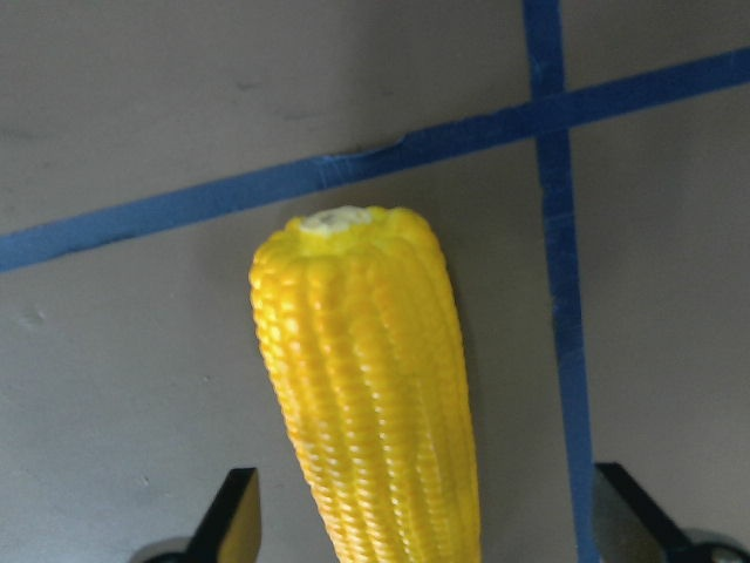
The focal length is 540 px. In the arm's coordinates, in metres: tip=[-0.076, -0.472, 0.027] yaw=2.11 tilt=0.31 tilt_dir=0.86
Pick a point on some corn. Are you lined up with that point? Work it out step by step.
Corn: at (353, 293)
Where the gripper would land: (420, 478)
Error right in the picture ~ -0.019 m
Error up in the picture ~ 0.067 m
Picture right, in the arm's axes = (cos(yaw), sin(yaw)) = (cos(2.11), sin(2.11)) = (-0.513, 0.858)
Picture up, in the arm's axes = (-sin(yaw), cos(yaw)) = (-0.858, -0.513)
Move = error right * picture right + error up * picture up = -0.019 * (-0.513, 0.858) + 0.067 * (-0.858, -0.513) = (-0.048, -0.051) m
Target = tip + move = (-0.076, -0.472) + (-0.048, -0.051) = (-0.124, -0.523) m
Distance to move = sqrt((-0.048)**2 + (-0.051)**2) = 0.070 m
Lined up (within 0.02 m)? 0.070 >= 0.02, so no
